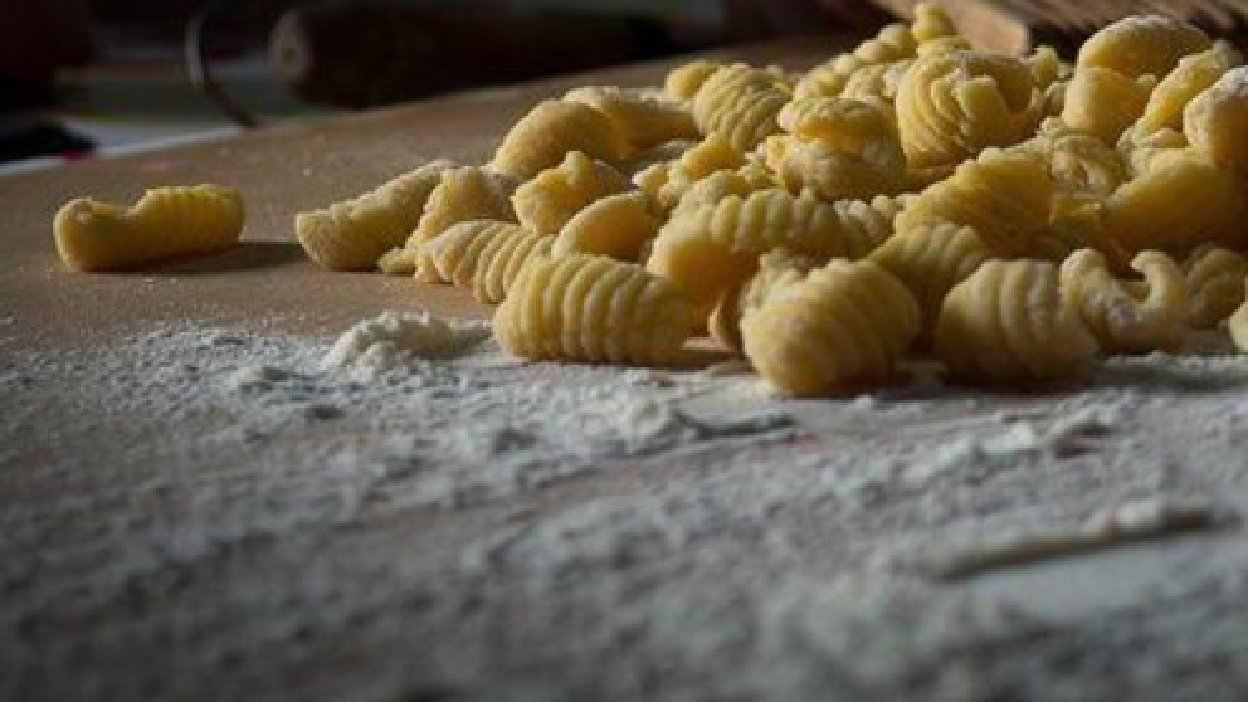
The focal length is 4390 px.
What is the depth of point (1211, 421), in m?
0.613
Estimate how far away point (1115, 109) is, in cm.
70.0
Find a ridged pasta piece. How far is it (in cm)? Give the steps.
Pixel: (741, 240)
Edges: (645, 265), (836, 215)
Apparent span = √((836 − 645)² + (265 − 215)²) = 197 px
True span ≈ 2.9 cm
Distance = focal length × true span ÷ apparent span = 4390 × 2.9 ÷ 197 = 64.6 cm
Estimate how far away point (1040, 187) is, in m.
0.665
